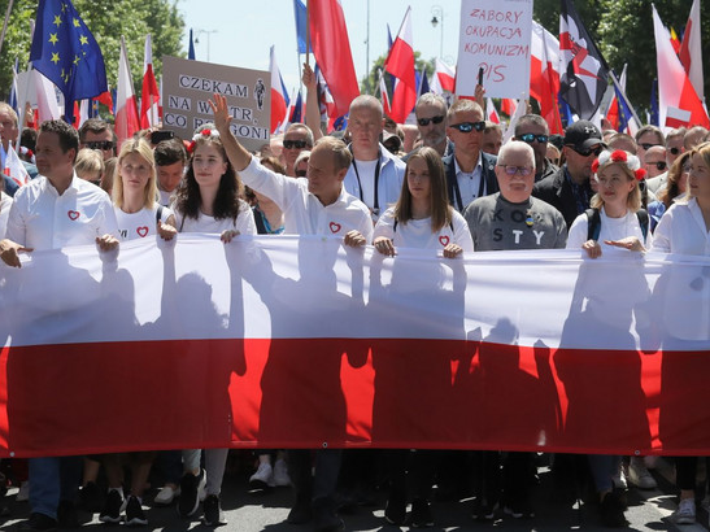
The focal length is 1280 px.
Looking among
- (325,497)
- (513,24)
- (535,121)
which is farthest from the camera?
(513,24)

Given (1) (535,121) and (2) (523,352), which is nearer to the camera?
(2) (523,352)

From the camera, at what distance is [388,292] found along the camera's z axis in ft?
22.2

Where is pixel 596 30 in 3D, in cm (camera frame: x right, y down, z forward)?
(884, -863, 4674)

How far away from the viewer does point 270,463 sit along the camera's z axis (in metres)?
7.76

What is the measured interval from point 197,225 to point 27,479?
72.4 inches

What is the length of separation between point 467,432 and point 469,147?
2245mm

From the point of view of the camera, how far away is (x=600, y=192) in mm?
6983

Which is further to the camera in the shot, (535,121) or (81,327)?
(535,121)

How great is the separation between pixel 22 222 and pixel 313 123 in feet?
12.3

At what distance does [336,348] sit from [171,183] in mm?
1888

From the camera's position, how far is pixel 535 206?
7193mm

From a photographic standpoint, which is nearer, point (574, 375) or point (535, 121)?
point (574, 375)

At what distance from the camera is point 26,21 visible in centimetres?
3141

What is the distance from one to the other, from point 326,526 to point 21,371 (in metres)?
1.77

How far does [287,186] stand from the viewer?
22.8 ft

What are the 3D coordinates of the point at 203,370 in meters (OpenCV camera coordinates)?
(-0.79, 0.54, 6.64)

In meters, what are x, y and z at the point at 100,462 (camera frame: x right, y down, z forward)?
(-1.40, 1.08, 7.02)

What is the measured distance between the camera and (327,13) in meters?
10.9

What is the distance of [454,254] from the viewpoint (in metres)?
6.65

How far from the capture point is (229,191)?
22.8ft

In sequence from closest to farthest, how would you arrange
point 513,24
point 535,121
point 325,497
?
1. point 325,497
2. point 535,121
3. point 513,24

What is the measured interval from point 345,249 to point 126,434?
1.49 metres
